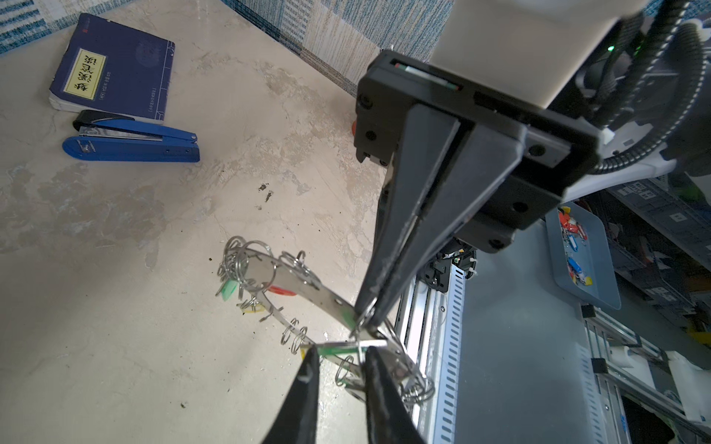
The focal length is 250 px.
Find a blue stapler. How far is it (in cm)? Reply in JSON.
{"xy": [114, 137], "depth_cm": 35.2}
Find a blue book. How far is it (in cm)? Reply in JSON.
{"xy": [112, 76], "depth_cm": 39.9}
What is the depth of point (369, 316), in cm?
9.0
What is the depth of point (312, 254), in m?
0.423
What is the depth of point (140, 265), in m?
0.323
